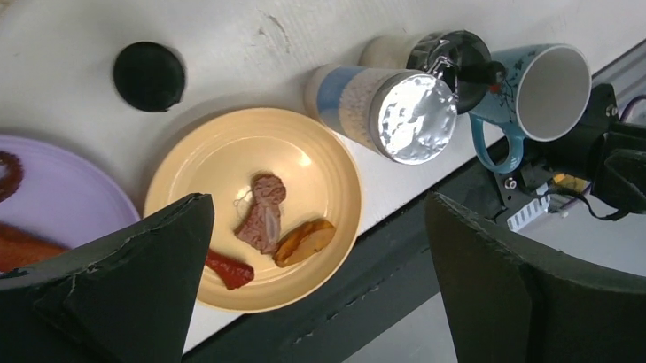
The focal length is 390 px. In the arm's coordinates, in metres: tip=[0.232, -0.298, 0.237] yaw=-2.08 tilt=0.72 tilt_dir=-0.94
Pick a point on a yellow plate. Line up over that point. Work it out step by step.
Yellow plate: at (313, 160)
Going straight down, the gripper lands at: (242, 125)
Gap right in the picture ≈ 0.069 m
Gap up in the picture ≈ -0.041 m
Picture right, in the arm's axes = (cos(yaw), sin(yaw)) = (cos(-2.08), sin(-2.08)) = (-0.487, -0.873)
Picture up, in the arm's axes = (-sin(yaw), cos(yaw)) = (0.873, -0.487)
Move = gap right · picture right + gap up · picture up = 0.069 · (-0.487, -0.873) + (-0.041) · (0.873, -0.487) = (-0.069, -0.040) m
New position = tip + move = (0.232, -0.298) + (-0.069, -0.040) = (0.163, -0.338) m
Distance to move = √((-0.069)² + (-0.040)²) = 0.080 m
Lined up to begin with (within 0.02 m)? 0.080 ≥ 0.02, so no
